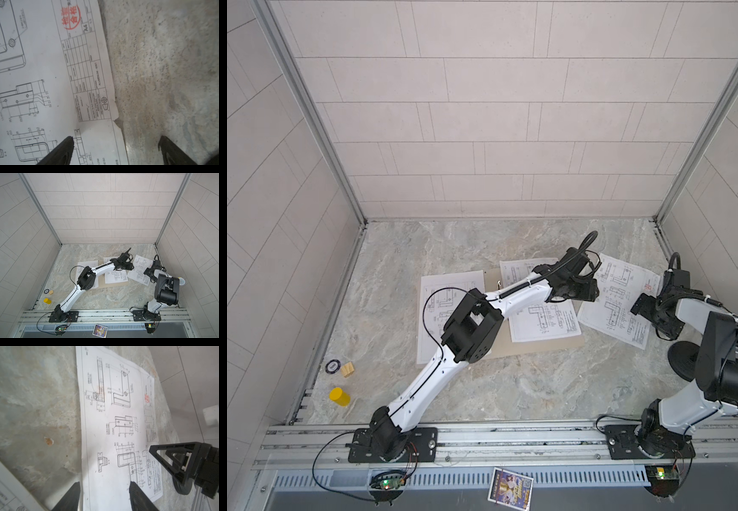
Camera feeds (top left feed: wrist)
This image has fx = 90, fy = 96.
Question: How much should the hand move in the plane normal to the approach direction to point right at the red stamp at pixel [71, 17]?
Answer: left: 0.045 meters, then up: 0.105 meters

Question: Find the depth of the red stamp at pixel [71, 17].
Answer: 0.096 meters

